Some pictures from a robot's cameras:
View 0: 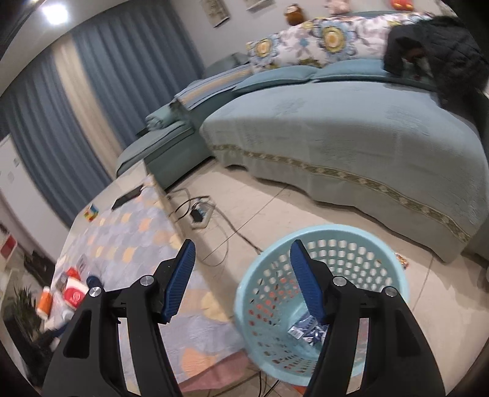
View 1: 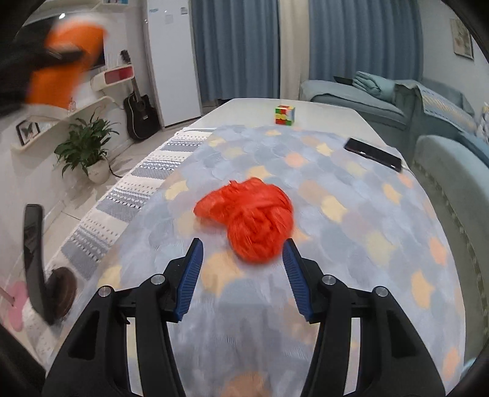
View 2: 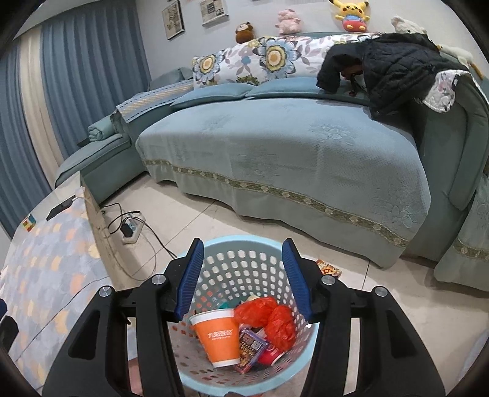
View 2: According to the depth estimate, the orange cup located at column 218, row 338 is 0.266 m from the camera.
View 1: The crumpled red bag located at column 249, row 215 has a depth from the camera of 0.202 m.
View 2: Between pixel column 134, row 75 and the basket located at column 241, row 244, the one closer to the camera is the basket located at column 241, row 244.
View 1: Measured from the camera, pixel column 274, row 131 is 0.490 m away.
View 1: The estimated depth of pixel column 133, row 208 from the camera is 0.291 m.
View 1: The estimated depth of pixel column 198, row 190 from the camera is 0.309 m.
